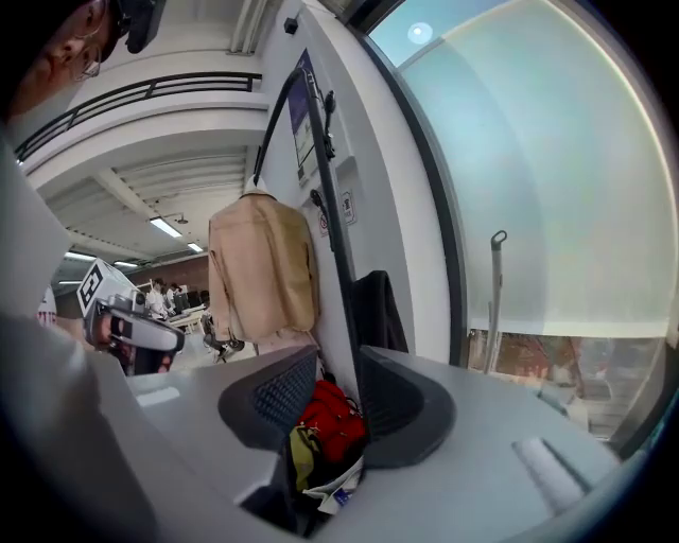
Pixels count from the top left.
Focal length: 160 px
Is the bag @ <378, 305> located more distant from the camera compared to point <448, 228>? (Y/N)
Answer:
N
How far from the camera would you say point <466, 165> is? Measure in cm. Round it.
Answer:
Roughly 44 cm.
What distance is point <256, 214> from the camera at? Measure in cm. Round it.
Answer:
The camera is 73 cm from point <256, 214>.
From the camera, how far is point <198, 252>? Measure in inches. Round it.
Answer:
The depth is 175 in.
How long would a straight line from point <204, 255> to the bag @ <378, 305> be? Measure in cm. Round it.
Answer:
About 639 cm apart.
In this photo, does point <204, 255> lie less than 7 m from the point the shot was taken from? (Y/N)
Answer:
Y
